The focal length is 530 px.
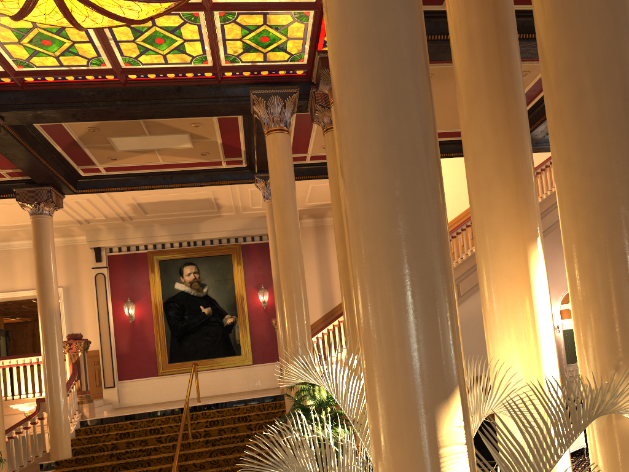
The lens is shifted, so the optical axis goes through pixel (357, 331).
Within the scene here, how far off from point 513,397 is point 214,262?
45.8 ft

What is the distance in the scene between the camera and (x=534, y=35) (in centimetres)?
687

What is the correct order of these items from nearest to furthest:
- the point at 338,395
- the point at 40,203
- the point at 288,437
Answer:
the point at 288,437
the point at 338,395
the point at 40,203

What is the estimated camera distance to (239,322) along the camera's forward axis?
15.0 meters

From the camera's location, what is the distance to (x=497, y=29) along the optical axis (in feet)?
8.90

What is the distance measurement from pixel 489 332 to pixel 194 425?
8804 millimetres

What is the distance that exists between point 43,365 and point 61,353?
35 cm

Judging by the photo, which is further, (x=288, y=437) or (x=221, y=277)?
(x=221, y=277)

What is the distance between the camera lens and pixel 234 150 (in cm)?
993

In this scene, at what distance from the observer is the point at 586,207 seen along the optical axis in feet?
6.25

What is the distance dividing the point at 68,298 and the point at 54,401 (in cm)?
595

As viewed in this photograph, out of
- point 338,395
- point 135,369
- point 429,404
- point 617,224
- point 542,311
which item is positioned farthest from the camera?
point 135,369

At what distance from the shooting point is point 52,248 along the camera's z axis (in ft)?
32.3

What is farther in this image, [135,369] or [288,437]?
[135,369]

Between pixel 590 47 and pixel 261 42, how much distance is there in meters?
5.84

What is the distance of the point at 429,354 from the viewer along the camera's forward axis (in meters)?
1.68

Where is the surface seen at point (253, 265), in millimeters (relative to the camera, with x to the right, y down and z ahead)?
(-2968, -1864, 15227)

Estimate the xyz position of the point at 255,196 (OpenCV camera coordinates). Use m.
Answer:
(-2.53, -3.29, 13.11)

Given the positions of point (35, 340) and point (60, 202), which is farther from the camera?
point (35, 340)

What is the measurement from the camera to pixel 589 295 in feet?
6.29

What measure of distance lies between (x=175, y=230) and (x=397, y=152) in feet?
45.8

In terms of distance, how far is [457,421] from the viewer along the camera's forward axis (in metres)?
1.71

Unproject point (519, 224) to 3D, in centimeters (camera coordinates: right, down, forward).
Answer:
(81, -54, 267)
